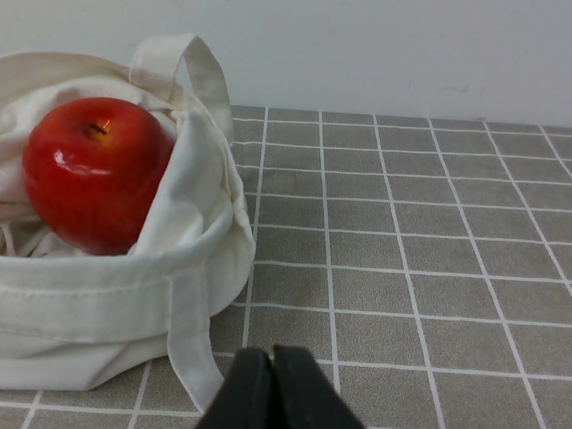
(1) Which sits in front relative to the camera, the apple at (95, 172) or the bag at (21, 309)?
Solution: The bag.
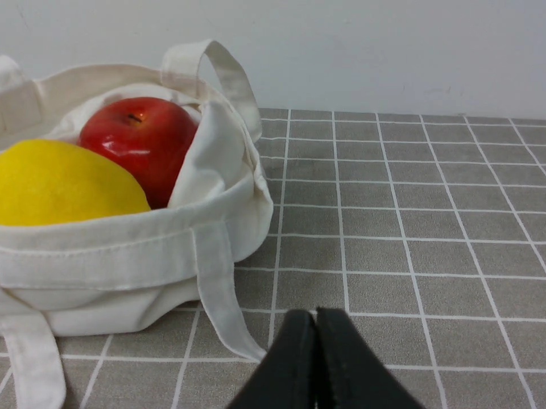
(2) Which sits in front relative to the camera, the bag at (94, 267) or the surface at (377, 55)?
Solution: The bag at (94, 267).
